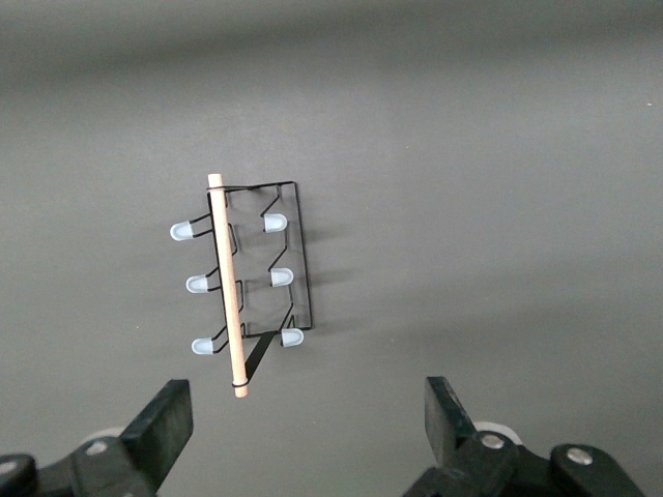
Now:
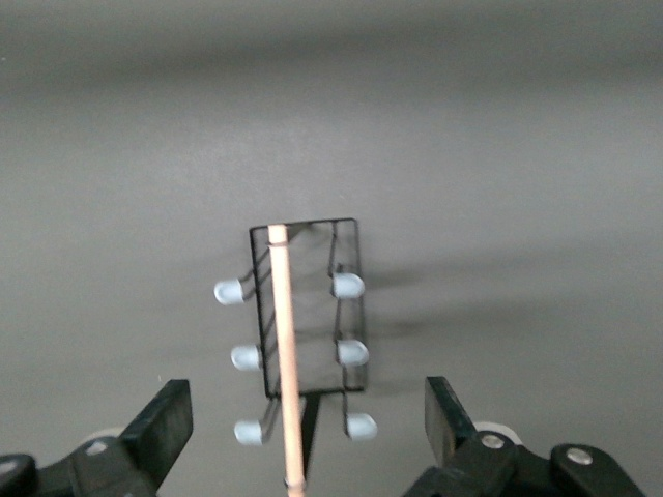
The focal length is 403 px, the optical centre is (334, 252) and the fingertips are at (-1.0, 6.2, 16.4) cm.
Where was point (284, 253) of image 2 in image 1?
[221, 195]
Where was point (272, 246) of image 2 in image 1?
[212, 190]
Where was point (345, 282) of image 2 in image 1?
[272, 219]
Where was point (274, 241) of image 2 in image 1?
[212, 186]
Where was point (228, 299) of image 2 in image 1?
[181, 237]
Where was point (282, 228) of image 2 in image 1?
[219, 175]
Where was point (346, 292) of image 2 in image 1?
[275, 228]
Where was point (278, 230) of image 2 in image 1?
[215, 177]
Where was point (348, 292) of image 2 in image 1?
[276, 228]
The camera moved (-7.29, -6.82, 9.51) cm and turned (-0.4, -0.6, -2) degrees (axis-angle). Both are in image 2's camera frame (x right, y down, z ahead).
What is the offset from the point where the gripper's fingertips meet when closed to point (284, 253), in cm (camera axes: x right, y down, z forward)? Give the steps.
Match in image 1: (221, 195)
Lens distortion: small
Without the rotation = (221, 195) rotated by (0.4, 0.6, 2) degrees = (228, 188)
Disparity in y = 188 - 253 = -65 px
Pixels from centre = 188 - 252 = -64 px
Depth = (focal length * move down - pixels from centre * move ahead) / disparity = (403 * (-6.82) - (-64) * 9.51) / (-65) = (-2748.46 - (-608.64)) / (-65) = -2139.82 / (-65) = 32.9 cm
Right of the camera = (x - centre x) * depth / focal length = (284 - 334) * 32.9 / 403 = -4.1 cm
Down from the camera = (y - centre y) * depth / focal length = (253 - 252) * 32.9 / 403 = 0.1 cm
From the fingertips = (right, down, depth) - fingertips = (-4.1, 0.1, 32.9) - (-1.0, 6.2, 16.4) = (-3.1, -6.1, 16.5) cm
If I closed now, would that point be between the fingertips? no
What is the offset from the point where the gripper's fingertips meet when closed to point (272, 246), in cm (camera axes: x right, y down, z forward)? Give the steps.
Match in image 1: (212, 190)
Lens distortion: small
Without the rotation = (212, 190) rotated by (0.4, 0.6, 2) degrees = (219, 183)
Disparity in y = 183 - 246 = -63 px
Pixels from centre = 183 - 252 = -69 px
Depth = (focal length * move down - pixels from centre * move ahead) / disparity = (403 * (-6.82) - (-69) * 9.51) / (-63) = (-2748.46 - (-656.19)) / (-63) = -2092.27 / (-63) = 33.2 cm
Right of the camera = (x - centre x) * depth / focal length = (272 - 334) * 33.2 / 403 = -5.1 cm
Down from the camera = (y - centre y) * depth / focal length = (246 - 252) * 33.2 / 403 = -0.5 cm
From the fingertips = (right, down, depth) - fingertips = (-5.1, -0.5, 33.2) - (-1.0, 6.2, 16.4) = (-4.1, -6.7, 16.8) cm
If I closed now, would that point be between the fingertips? no
